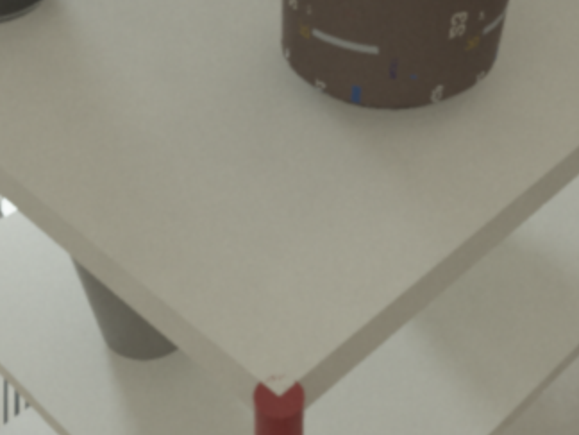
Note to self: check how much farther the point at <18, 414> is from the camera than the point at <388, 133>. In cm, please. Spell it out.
Thirty-four centimetres
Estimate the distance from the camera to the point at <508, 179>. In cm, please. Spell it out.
Twenty-nine centimetres
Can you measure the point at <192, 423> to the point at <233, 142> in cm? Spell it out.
Eighteen centimetres
